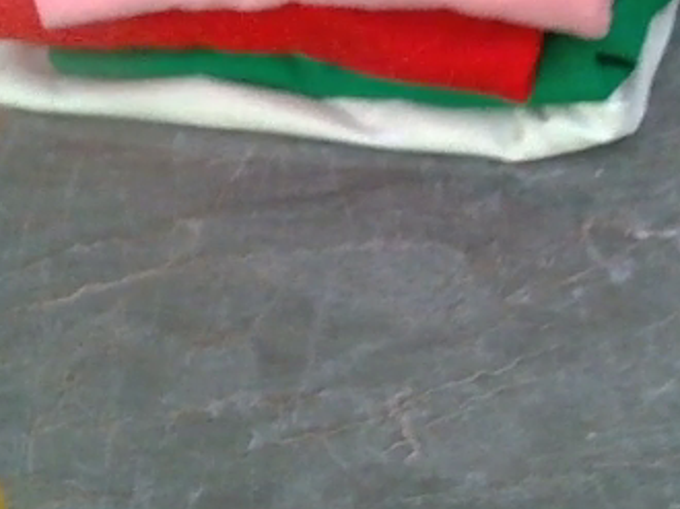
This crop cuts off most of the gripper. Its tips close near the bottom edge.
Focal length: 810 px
- How long is a straight line from the fingertips to the red t-shirt seen at x=301, y=40, in inches? Roughly is fine.
= 9
- The green t-shirt seen at x=610, y=50, left or right of the fingertips, and how much, in inches? Roughly is fine.
= 3 to the right
- Question for the scene: gripper goes 4.7 inches ahead in its facing direction — is the white t-shirt seen at x=363, y=118 still beyond it? Reply YES or NO.
= YES.
- I want to know how far the green t-shirt seen at x=610, y=50 is from the camera. In inches, please. Roughly is fine.
= 11
